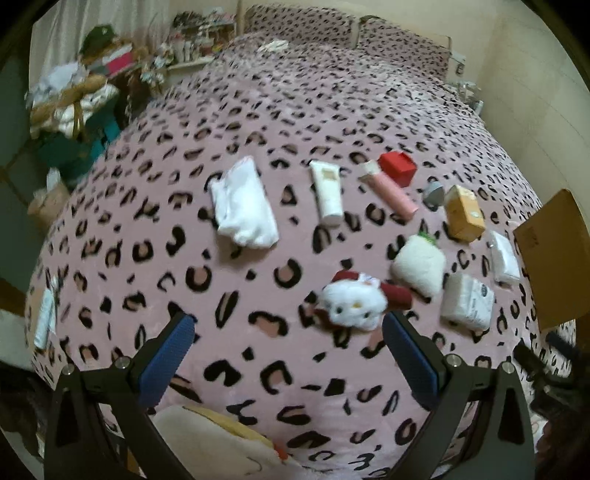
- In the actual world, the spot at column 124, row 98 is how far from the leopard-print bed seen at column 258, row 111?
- 1015 millimeters.
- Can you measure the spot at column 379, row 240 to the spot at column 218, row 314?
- 217 millimeters.
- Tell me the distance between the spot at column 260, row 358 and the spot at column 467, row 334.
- 274 millimeters.
